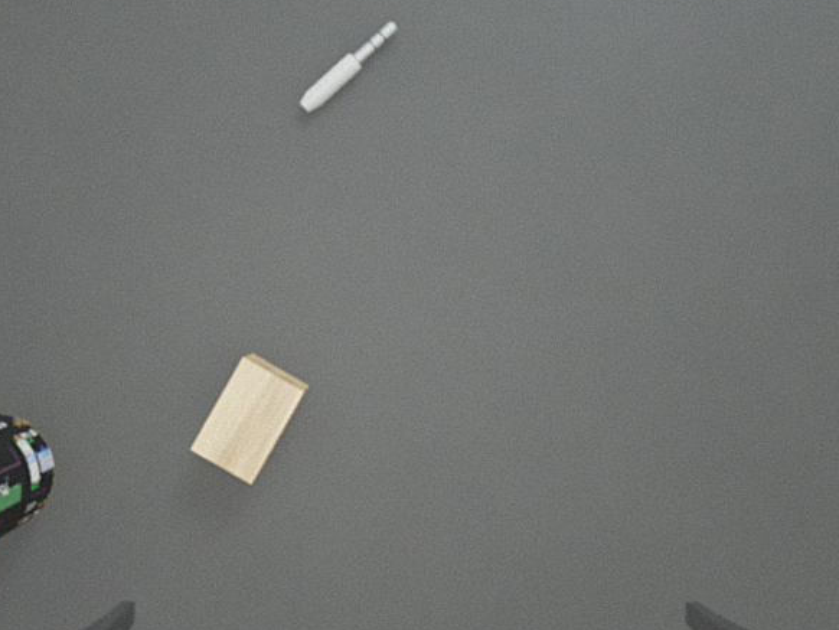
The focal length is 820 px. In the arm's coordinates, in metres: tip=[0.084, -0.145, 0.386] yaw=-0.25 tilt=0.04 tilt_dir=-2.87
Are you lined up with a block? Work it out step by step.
Block: pixel (250, 417)
Spot straight below the gripper: (394, 402)
Error right in the image ≈ -0.077 m
Error up in the image ≈ -0.005 m
Image right, in the arm's axes = (cos(yaw), sin(yaw)) = (cos(-0.25), sin(-0.25)) = (0.969, -0.247)
Image up, in the arm's axes = (-sin(yaw), cos(yaw)) = (0.247, 0.969)
Move = error right × image right + error up × image up = -0.077 × (0.969, -0.247) + (-0.005) × (0.247, 0.969) = (-0.076, 0.014) m
Target = tip + move = (0.084, -0.145) + (-0.076, 0.014) = (0.008, -0.131) m
Distance to move = √((-0.076)² + 0.014²) = 0.077 m
Lined up (within 0.02 m)? 0.077 ≥ 0.02, so no
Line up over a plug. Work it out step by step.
Plug: pixel (345, 69)
Spot straight below the gripper: (394, 402)
Error right in the image ≈ -0.030 m
Error up in the image ≈ 0.186 m
Image right, in the arm's axes = (cos(yaw), sin(yaw)) = (cos(-0.25), sin(-0.25)) = (0.969, -0.247)
Image up, in the arm's axes = (-sin(yaw), cos(yaw)) = (0.247, 0.969)
Move = error right × image right + error up × image up = -0.030 × (0.969, -0.247) + 0.186 × (0.247, 0.969) = (0.017, 0.188) m
Target = tip + move = (0.084, -0.145) + (0.017, 0.188) = (0.101, 0.043) m
Distance to move = √(0.017² + 0.188²) = 0.189 m
Lined up already (within 0.02 m)? 0.189 ≥ 0.02, so no
